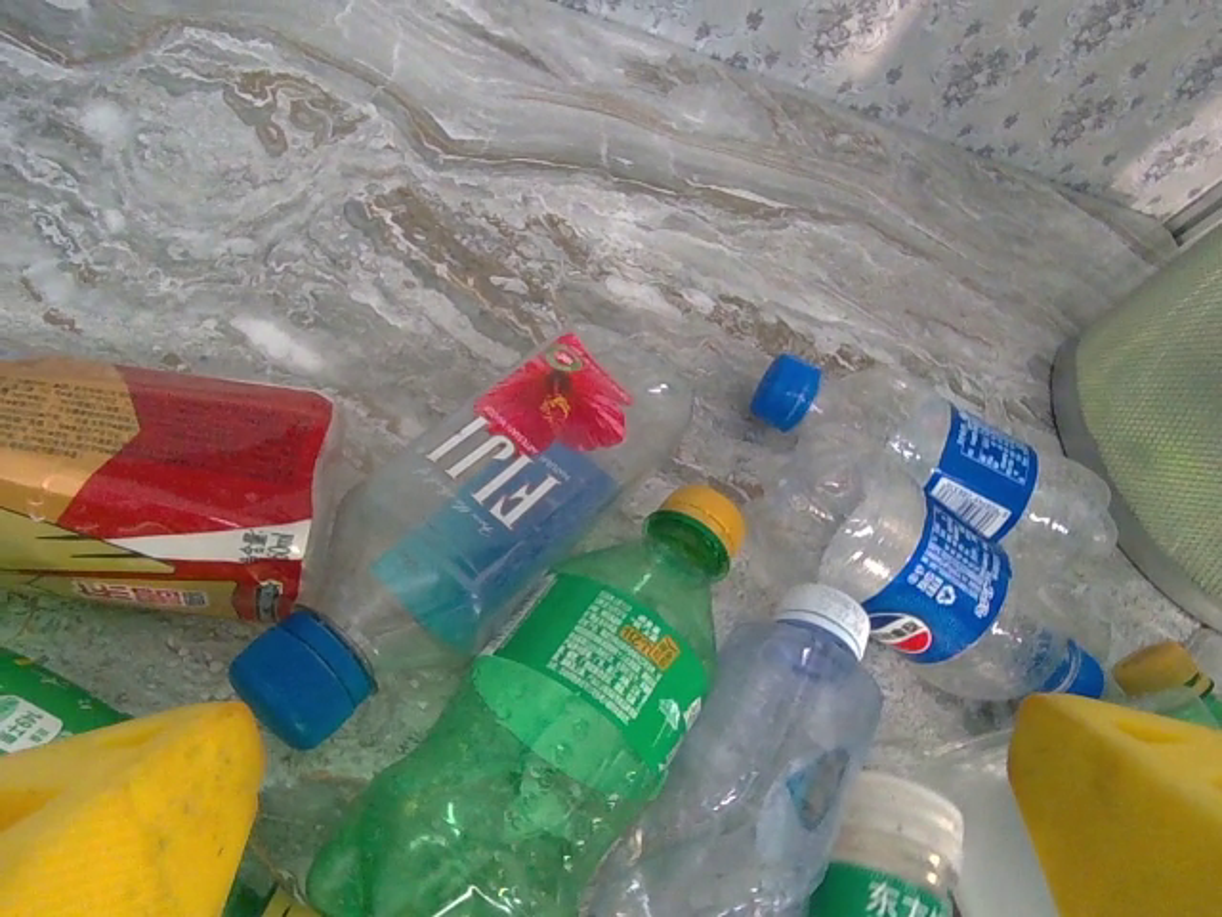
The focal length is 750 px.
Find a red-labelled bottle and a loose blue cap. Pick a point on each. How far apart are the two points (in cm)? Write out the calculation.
Red-labelled bottle: at (153, 478), depth ≈ 17.2 cm
Loose blue cap: at (783, 390), depth ≈ 30.4 cm
Offset in the image plane ≈ 17.7 cm
Depth offset = 30.4 - 17.2 = 13.2 cm
Total distance = sqrt(offset in the image plane^2 + depth offset^2) = sqrt(17.7^2 + 13.2^2) = 22.1 cm
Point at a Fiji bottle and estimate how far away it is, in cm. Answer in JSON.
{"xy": [478, 516], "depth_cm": 20.2}
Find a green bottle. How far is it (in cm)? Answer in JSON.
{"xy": [554, 746], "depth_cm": 18.2}
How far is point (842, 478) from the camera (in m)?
0.266
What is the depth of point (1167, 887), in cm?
6.7
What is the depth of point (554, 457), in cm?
22.3
